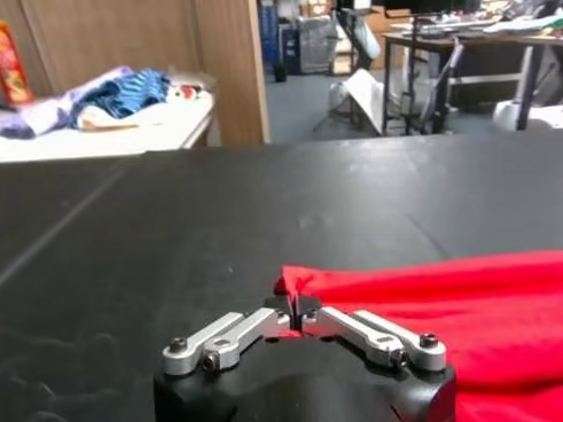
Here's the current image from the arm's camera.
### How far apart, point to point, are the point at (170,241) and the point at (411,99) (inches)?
81.6 inches.

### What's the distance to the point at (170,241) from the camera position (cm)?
33.3 centimetres.

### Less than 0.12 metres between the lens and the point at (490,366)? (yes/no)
No.

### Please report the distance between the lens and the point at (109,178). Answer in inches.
18.8 inches.

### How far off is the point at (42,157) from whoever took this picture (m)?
0.590 metres.

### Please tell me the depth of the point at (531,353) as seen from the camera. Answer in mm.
182 millimetres.

